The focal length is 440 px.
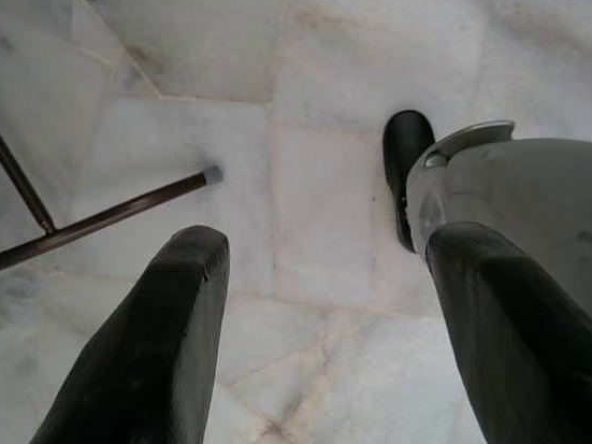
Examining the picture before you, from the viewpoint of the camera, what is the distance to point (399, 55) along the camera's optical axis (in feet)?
1.93

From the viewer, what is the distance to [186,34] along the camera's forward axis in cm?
61.8

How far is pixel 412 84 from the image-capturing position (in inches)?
23.31

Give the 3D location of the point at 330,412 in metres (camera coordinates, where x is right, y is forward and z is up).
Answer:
(0.054, 0.699, -0.300)

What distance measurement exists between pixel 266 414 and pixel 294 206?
1.128 feet

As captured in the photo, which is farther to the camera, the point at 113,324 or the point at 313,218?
the point at 313,218

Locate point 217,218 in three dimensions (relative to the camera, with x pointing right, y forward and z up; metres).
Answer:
(-0.118, 0.659, 0.005)

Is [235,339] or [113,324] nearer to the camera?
[113,324]

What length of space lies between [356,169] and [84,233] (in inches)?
14.87

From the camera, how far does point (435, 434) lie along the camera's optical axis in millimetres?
679

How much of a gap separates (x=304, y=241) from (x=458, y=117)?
27.6 cm

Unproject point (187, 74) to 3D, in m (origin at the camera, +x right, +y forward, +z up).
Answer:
(-0.157, 0.628, 0.212)

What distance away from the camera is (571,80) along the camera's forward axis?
56.6 cm

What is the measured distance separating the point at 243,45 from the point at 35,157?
1.206ft

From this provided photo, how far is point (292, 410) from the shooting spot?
27.87 inches

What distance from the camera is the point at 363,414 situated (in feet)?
2.27

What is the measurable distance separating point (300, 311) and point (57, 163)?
437 millimetres

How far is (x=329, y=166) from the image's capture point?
625 millimetres

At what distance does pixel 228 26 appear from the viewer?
1.999ft

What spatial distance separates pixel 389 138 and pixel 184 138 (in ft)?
0.97

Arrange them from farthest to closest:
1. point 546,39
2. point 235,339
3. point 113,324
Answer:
point 235,339
point 546,39
point 113,324

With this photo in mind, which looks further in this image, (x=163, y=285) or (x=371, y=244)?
(x=371, y=244)

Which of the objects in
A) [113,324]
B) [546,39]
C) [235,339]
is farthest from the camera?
[235,339]
